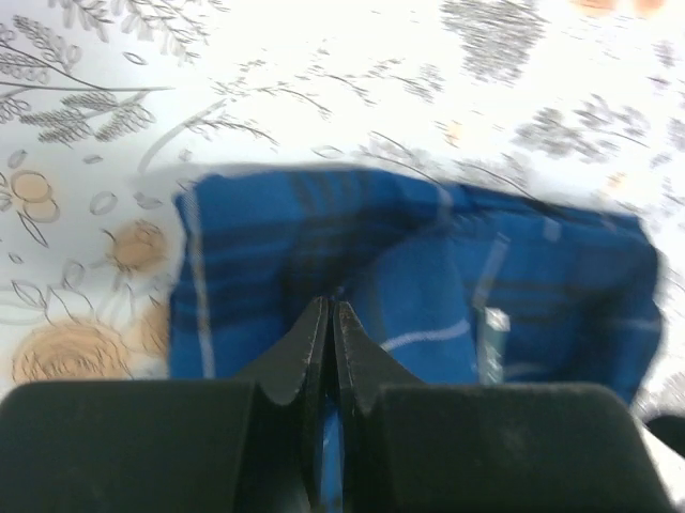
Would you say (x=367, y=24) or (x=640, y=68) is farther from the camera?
(x=640, y=68)

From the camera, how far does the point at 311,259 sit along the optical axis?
0.179 metres

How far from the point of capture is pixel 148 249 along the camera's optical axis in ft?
0.524

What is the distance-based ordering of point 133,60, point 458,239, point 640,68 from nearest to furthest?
point 133,60, point 458,239, point 640,68

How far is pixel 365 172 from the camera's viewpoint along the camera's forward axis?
0.593ft

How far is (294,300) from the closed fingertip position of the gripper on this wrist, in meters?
0.036

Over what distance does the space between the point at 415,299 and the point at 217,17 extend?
0.392 ft

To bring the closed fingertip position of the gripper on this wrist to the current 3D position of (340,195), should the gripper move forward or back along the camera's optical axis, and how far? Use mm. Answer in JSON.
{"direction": "forward", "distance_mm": 27}

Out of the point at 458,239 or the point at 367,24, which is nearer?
the point at 367,24

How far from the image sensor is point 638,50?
0.220m

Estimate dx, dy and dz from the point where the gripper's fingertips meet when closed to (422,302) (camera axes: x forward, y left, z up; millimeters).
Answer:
(6, -34, 2)

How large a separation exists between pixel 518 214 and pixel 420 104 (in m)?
0.082

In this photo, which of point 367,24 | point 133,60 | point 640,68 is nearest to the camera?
point 133,60

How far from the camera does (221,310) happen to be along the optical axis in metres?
0.167

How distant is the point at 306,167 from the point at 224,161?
1.31 inches

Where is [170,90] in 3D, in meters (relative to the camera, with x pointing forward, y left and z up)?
(0.142, 0.056, 0.058)

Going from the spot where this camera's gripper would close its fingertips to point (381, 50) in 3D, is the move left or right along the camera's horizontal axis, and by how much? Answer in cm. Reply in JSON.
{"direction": "right", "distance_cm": 2.0}

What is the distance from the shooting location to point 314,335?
107 millimetres

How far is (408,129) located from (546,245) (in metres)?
0.104

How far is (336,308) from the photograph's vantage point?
134 mm

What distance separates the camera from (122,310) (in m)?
0.164

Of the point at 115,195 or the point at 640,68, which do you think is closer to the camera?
the point at 115,195

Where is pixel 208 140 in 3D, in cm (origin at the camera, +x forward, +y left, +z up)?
(15.3, 4.6, 4.4)

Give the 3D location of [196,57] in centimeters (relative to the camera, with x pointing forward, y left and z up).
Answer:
(14.1, 4.7, 6.9)

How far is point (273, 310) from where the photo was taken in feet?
0.579

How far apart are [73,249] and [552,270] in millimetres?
230

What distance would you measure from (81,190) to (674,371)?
1.652ft
